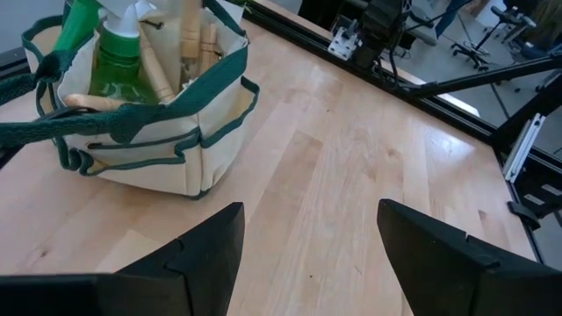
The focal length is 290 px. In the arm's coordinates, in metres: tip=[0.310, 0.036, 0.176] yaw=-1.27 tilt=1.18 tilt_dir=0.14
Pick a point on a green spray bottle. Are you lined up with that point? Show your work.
Green spray bottle: pixel (111, 53)
Spot straight below the gripper: below the picture
Error right in the picture ≈ -0.141 m
Error up in the picture ≈ 0.169 m
Picture right, in the arm's axes = (cos(yaw), sin(yaw)) = (cos(-1.27), sin(-1.27)) = (0.296, -0.955)
Picture up, in the arm's axes = (-sin(yaw), cos(yaw)) = (0.955, 0.296)
Move = error right * picture right + error up * picture up = -0.141 * (0.296, -0.955) + 0.169 * (0.955, 0.296) = (0.120, 0.185) m
Goal = tip + move = (0.310, 0.036) + (0.120, 0.185) = (0.430, 0.221) m
Distance to move = sqrt(0.120^2 + 0.185^2) = 0.221 m
Lined up (within 0.02 m)? 0.221 >= 0.02, so no
